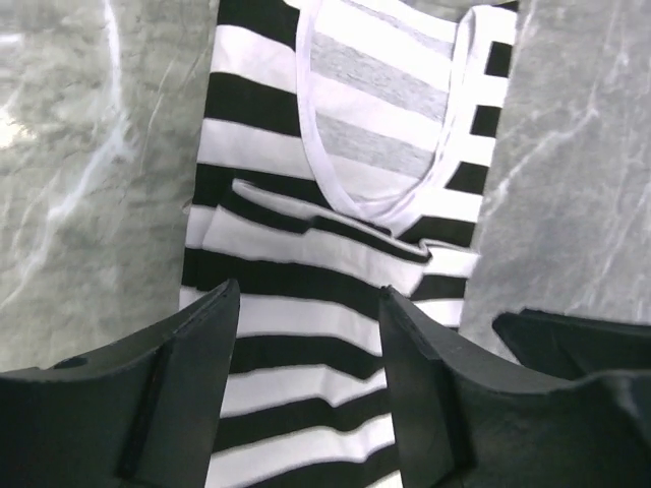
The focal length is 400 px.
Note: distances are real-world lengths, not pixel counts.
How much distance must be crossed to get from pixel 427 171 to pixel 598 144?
0.747 feet

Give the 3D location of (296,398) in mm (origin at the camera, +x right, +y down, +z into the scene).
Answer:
(-15, 82, 214)

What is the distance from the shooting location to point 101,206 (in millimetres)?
164

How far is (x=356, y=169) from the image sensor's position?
0.23 metres

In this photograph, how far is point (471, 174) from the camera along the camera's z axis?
274 mm

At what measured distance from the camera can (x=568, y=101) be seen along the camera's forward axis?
0.33 meters

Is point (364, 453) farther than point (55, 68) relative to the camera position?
Yes

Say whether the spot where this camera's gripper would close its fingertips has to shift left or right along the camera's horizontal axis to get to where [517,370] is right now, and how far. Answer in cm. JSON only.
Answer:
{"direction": "right", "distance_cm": 4.3}

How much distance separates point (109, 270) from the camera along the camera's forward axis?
170mm

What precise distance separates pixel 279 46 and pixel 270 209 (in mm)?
78

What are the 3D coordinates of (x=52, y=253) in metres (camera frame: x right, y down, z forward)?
(-0.109, 0.003, 0.158)

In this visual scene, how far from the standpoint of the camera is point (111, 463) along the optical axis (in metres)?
0.07

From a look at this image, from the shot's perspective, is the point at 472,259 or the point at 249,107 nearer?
the point at 249,107

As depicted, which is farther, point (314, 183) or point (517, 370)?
point (314, 183)

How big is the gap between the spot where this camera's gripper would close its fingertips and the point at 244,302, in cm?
4.6

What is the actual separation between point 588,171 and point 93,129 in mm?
403

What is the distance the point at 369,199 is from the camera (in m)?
0.23

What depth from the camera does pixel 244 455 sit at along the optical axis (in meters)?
0.20

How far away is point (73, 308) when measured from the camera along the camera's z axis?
0.542 ft

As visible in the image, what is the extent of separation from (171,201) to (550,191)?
31.2 centimetres

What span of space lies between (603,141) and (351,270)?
320 millimetres

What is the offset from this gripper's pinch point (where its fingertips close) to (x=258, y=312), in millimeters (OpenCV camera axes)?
(-25, 13, 37)

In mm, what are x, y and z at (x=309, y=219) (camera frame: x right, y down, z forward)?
(-7, -14, 196)

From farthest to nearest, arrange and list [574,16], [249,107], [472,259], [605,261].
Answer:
[605,261] → [574,16] → [472,259] → [249,107]

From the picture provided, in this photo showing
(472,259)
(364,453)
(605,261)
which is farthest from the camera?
(605,261)

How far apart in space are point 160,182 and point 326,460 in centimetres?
17.8

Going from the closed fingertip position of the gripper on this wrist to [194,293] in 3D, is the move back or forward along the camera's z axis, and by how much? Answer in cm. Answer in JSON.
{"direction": "forward", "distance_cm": 2.9}
